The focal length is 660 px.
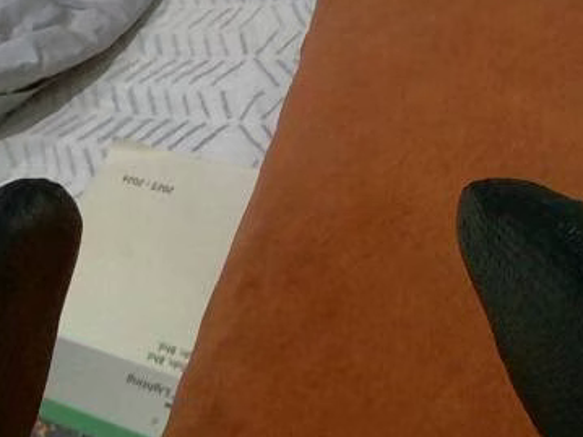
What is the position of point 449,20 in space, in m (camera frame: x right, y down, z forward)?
(0.074, -0.094, 0.311)

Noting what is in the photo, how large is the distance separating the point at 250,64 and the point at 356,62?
0.576 feet

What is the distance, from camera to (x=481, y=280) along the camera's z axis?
0.327 feet

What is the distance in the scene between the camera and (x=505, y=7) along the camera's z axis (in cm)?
30.4

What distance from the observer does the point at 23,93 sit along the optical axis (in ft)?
1.584

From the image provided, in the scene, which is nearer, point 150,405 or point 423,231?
point 423,231

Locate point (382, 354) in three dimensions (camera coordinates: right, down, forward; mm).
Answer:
(26, 40, 201)

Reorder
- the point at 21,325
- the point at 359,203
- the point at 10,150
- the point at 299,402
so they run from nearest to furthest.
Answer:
the point at 21,325
the point at 299,402
the point at 359,203
the point at 10,150

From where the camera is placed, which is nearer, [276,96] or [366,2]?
[366,2]

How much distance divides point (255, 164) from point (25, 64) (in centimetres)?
20.2

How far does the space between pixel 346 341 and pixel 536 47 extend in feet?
0.506

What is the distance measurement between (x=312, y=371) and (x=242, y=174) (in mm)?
218

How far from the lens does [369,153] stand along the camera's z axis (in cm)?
26.8

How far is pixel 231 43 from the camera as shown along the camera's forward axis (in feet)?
1.648

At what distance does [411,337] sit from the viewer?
201 millimetres

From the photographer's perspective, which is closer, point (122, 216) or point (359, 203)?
point (359, 203)

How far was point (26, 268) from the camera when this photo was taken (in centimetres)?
7.8

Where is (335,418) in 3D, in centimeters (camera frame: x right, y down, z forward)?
(1.2, 5.7, 19.5)

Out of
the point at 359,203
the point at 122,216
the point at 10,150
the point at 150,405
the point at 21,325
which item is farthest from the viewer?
the point at 10,150

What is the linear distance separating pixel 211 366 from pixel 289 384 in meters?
0.037

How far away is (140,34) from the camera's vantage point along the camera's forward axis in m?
0.535

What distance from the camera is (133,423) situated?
12.81 inches

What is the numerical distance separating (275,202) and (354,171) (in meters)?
0.038
